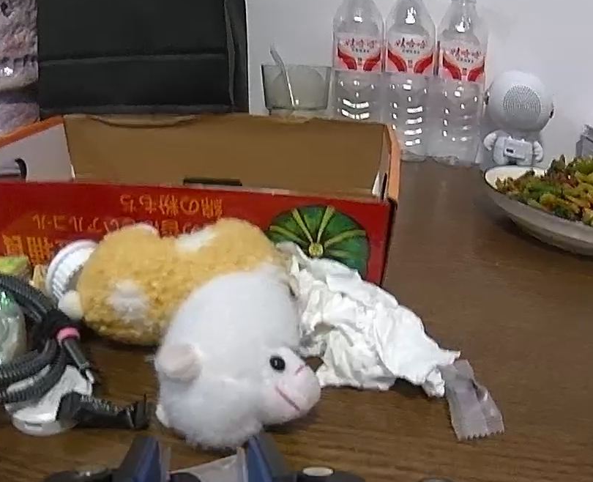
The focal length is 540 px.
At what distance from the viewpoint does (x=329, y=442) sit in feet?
0.702

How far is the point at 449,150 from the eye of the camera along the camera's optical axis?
2.245 feet

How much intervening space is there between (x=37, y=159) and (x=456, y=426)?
0.441 m

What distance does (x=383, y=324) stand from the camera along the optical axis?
25.3cm

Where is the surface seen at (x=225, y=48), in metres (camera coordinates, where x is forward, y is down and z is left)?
(0.597, -0.222, 0.074)

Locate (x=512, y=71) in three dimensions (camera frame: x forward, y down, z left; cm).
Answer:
(62.5, -21.6, -27.4)

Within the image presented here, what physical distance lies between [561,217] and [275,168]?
0.261 m

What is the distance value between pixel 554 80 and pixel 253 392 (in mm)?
646

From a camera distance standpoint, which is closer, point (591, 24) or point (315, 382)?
point (315, 382)

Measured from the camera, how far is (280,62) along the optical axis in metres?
0.705

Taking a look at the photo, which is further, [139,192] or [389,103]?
[389,103]

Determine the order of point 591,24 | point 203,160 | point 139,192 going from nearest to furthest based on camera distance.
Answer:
1. point 139,192
2. point 203,160
3. point 591,24

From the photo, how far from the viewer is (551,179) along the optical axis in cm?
47.7

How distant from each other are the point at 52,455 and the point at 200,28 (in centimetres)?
52.2

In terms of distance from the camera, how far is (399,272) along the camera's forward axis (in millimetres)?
371

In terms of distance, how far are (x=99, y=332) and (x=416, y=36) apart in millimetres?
529

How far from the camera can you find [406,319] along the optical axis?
0.265 metres

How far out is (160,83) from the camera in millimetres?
623

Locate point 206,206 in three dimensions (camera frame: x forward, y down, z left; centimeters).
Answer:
(28.8, -1.8, 4.8)

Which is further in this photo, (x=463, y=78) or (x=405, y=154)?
(x=405, y=154)

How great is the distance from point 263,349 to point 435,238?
0.268 metres

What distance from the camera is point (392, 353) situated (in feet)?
0.801

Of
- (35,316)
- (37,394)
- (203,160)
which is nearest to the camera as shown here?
(37,394)
